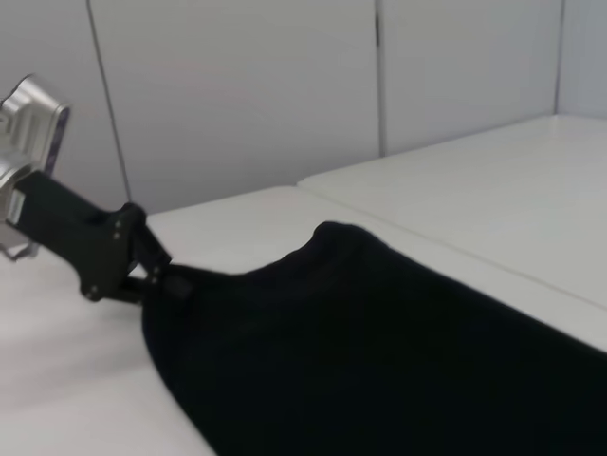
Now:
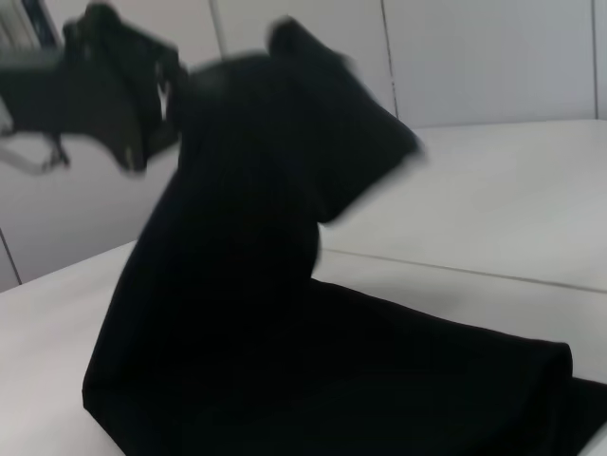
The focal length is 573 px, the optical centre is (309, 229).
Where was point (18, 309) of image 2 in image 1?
hidden
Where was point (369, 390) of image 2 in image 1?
out of view
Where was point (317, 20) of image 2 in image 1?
out of view
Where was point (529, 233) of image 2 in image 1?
out of view
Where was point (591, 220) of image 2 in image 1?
out of view
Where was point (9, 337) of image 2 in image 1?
hidden
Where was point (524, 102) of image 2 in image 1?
out of view
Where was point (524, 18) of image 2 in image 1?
out of view
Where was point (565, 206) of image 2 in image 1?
out of view
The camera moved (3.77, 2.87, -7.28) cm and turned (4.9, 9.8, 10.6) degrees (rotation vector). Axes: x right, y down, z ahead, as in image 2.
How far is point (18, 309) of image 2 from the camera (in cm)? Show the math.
Match in image 1: hidden, so can't triangulate
Estimated depth: about 68.2 cm
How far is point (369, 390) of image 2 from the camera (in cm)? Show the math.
Match in image 1: out of view, so can't triangulate
Estimated depth: about 37.1 cm
